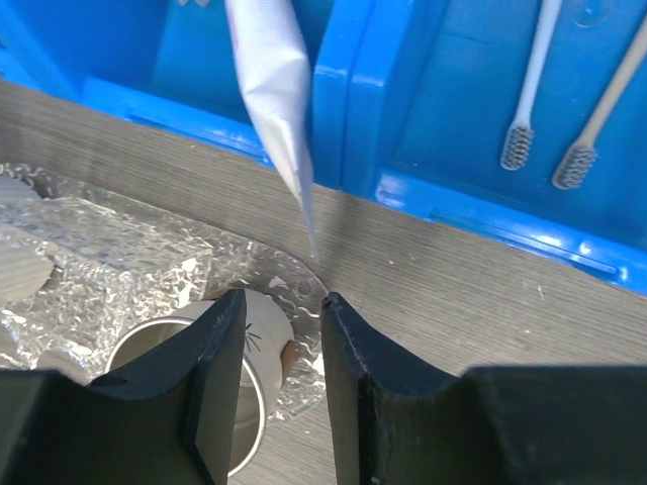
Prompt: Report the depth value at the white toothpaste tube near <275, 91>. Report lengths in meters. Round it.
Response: approx. 0.17 meters

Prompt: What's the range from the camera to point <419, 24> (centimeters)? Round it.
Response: approx. 15 centimeters

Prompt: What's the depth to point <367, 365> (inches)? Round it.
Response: approx. 3 inches

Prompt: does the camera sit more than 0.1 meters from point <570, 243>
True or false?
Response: true

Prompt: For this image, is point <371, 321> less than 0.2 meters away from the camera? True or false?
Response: false

